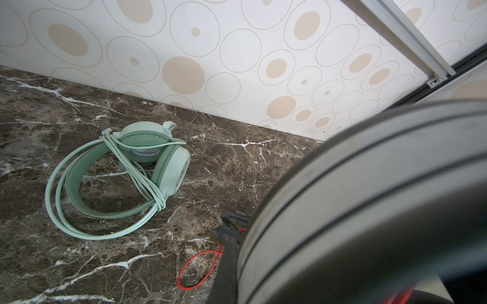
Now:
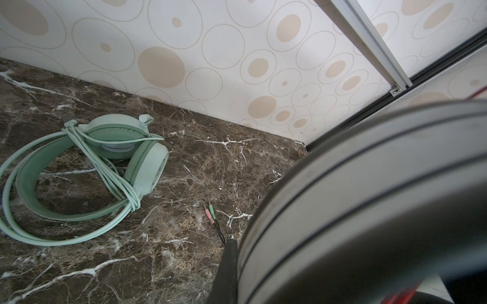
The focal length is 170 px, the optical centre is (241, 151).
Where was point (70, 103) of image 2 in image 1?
[106, 113]
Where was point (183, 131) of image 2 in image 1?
[203, 135]
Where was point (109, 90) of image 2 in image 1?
[138, 100]
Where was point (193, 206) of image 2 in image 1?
[214, 207]
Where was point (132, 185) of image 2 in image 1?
[158, 186]
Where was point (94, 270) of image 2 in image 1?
[127, 264]
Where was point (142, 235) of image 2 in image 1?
[168, 233]
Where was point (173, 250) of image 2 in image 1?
[196, 248]
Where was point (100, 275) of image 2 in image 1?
[132, 268]
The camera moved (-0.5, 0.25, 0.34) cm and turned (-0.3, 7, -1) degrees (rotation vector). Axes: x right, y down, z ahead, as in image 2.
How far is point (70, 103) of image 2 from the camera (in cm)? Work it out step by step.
In image 1: (106, 113)
Lens distortion: small
Without the rotation = (106, 113) rotated by (0.3, -7, 1) degrees = (69, 105)
Parallax in y = 105 - 103 = 2 px, too small to triangulate
Depth by eye: about 35.6 cm
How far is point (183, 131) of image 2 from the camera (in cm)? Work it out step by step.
In image 1: (203, 135)
Lens distortion: small
Without the rotation = (203, 135) rotated by (0.3, -7, 1) degrees = (181, 133)
Parallax in x = 181 - 183 = -2 px, too small to triangulate
Depth by eye: about 48.3 cm
